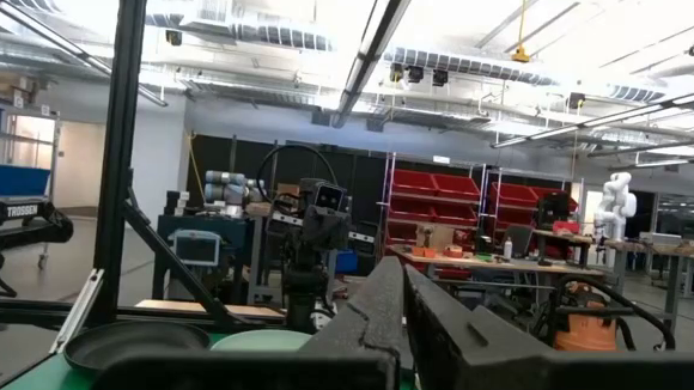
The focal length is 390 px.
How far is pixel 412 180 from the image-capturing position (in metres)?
3.943

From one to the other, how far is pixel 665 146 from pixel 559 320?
318.8cm

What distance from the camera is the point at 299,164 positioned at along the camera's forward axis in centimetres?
366.8

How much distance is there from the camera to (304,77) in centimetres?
418.1

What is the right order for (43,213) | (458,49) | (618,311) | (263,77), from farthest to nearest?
(263,77), (458,49), (618,311), (43,213)

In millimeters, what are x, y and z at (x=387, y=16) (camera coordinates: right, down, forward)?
(232, -1027, 2231)

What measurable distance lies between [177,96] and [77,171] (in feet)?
4.493

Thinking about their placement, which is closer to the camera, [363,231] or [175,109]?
[363,231]

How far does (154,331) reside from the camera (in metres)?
0.634

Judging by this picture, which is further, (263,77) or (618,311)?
(263,77)

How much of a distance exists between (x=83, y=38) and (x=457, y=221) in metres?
4.064

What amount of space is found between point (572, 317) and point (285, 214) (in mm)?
2839

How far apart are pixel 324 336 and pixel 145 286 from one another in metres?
3.689

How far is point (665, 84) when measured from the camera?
3.643 metres

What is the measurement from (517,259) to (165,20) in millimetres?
3549

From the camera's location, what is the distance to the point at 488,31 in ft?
10.945

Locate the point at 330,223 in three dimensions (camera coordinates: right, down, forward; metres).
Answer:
(-0.024, 0.043, 0.584)

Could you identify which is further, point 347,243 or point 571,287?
point 571,287

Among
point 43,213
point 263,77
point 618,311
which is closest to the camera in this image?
point 43,213

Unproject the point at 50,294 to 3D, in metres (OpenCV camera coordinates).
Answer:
(-2.167, 0.733, 2.854)

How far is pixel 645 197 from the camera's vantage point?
4.560 m

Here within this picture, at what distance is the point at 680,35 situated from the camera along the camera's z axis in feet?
10.175

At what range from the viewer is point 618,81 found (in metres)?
3.597
